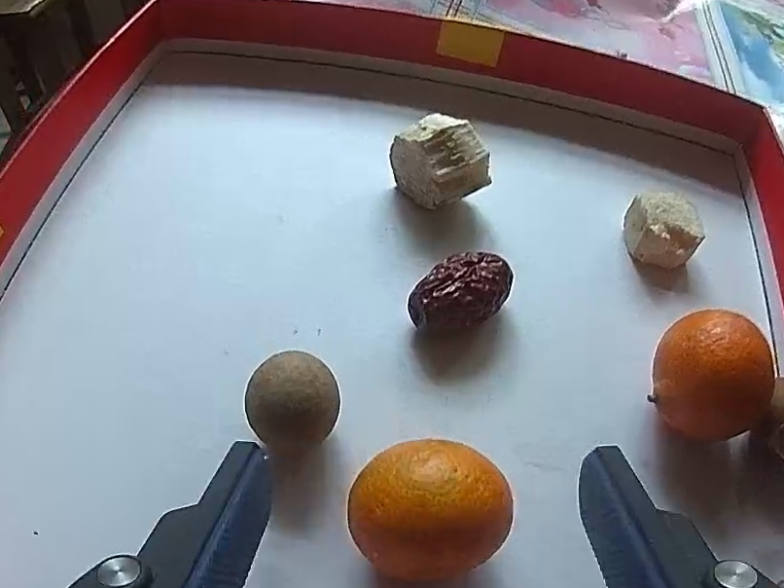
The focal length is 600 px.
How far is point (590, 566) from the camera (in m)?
0.136
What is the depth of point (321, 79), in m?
0.226
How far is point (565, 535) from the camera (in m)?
0.139
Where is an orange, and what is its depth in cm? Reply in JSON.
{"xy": [428, 505], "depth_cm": 10.9}
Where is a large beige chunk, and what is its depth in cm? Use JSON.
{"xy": [439, 159], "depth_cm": 17.2}
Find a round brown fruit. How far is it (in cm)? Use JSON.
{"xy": [293, 391], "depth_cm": 13.0}
